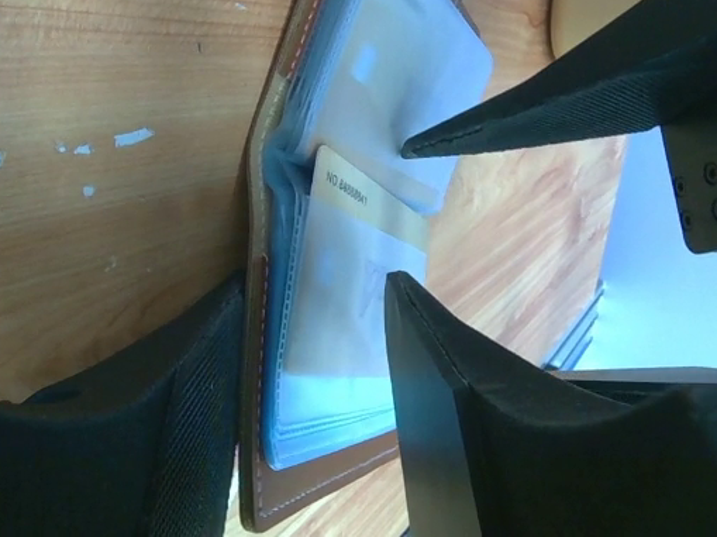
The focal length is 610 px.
Distance from the claw tips to the card holder at pixel (273, 491) is estimated at 2.1 in.
